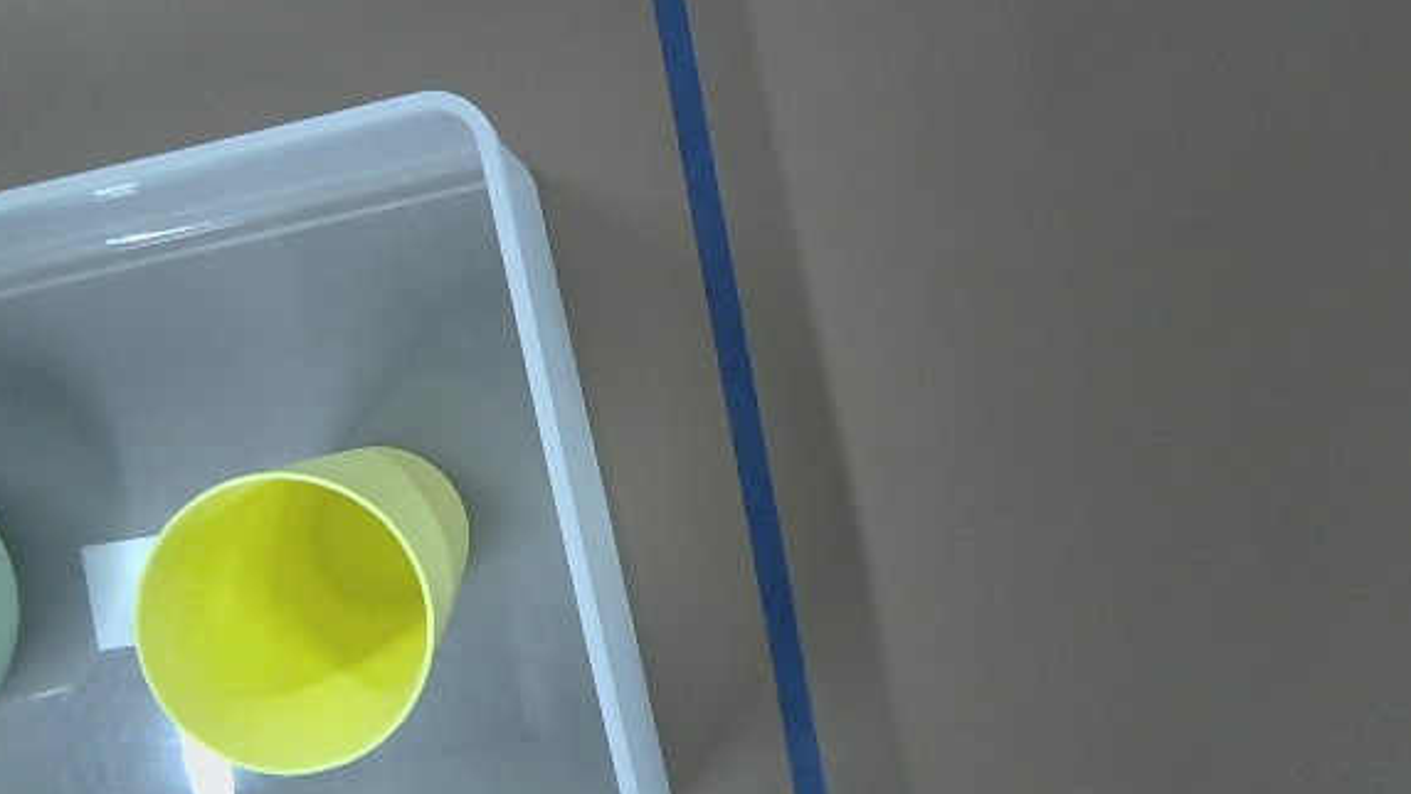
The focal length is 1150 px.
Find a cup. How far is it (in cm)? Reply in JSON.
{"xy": [292, 627], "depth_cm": 33.1}
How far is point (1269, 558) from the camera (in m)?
0.355
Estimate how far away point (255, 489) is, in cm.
30.7
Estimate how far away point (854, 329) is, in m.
0.360
